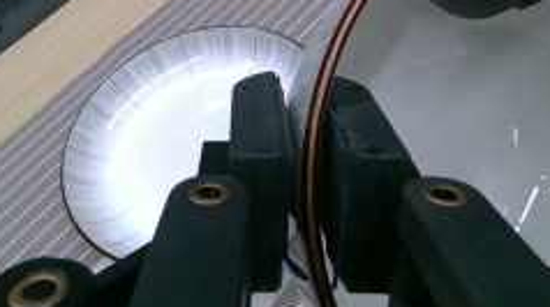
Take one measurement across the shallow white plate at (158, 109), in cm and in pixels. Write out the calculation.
True size ≈ 17.3 cm
Edges: (73, 218), (248, 28)
Apparent size = √((248 − 73)² + (218 − 28)²) = 258 px
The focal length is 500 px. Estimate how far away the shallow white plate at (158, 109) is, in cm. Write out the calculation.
Distance from the camera = focal length × true size / apparent size = 500 × 17.3 / 258 = 33.5 cm
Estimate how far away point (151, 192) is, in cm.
32.4
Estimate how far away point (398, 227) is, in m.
0.06
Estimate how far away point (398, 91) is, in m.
0.14
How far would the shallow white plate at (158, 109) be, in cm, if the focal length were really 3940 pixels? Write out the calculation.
Distance from the camera = focal length × true size / apparent size = 3940 × 17.3 / 258 = 264.2 cm
